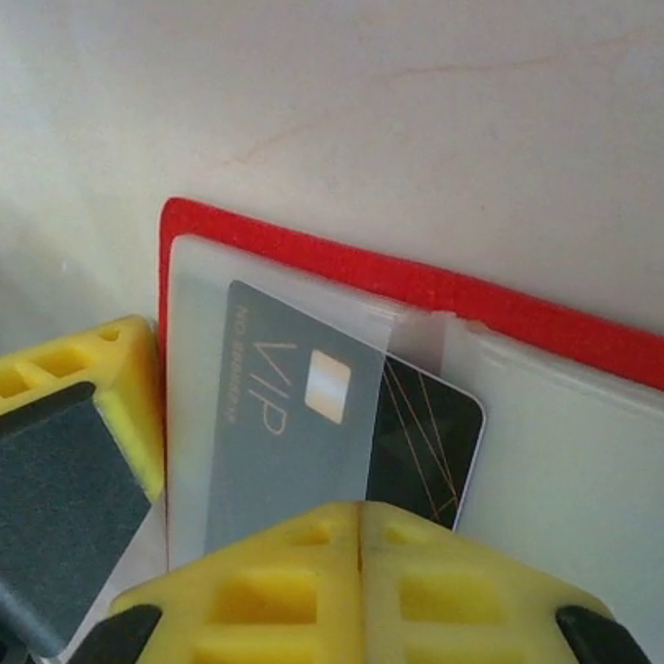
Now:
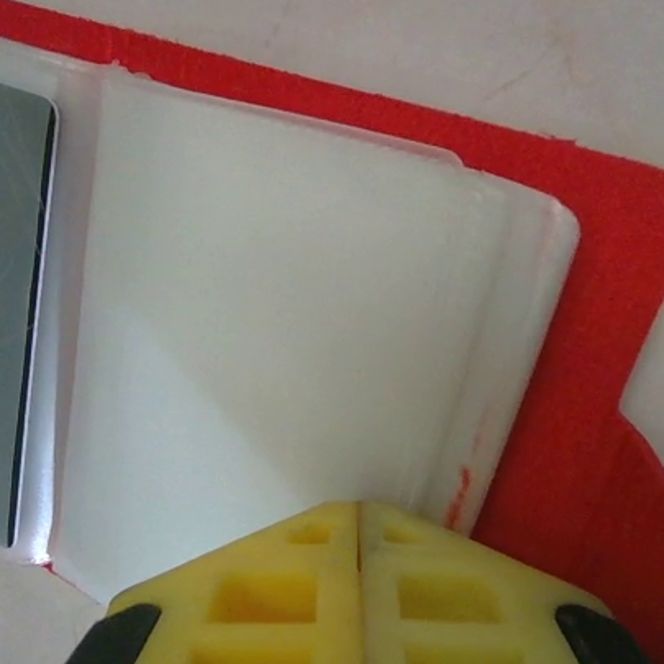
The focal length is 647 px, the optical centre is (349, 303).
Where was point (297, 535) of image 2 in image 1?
on the gripper
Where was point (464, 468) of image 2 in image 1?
out of view
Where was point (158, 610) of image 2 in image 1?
on the gripper
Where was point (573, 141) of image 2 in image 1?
out of view
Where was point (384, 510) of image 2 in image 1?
on the gripper
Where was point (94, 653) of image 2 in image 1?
on the gripper
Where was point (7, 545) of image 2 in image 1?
out of view
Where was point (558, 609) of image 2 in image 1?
on the gripper
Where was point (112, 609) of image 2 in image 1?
on the gripper
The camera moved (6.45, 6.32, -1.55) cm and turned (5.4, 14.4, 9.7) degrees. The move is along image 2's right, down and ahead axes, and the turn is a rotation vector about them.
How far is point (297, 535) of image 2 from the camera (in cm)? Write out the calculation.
Same point in image 1: it moves with the camera, so can't triangulate
Depth by eye ≈ 8.0 cm
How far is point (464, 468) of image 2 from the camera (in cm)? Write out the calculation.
Same point in image 1: out of view, so can't triangulate
Depth by eye ≈ 8.6 cm
